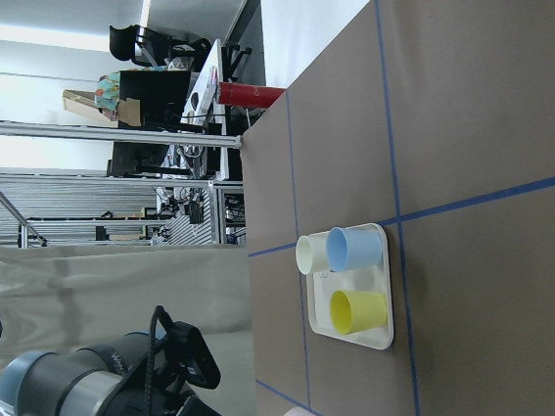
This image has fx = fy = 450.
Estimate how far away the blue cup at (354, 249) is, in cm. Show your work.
True size ≈ 9.5 cm
Edges: (326, 249), (382, 249)
Size in the image = 382 − 326 = 56 px
Depth = focal length × true size ÷ size in the image = 450 × 9.5 ÷ 56 = 76.3 cm
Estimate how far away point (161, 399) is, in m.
0.39
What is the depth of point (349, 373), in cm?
89.7
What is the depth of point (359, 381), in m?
0.86
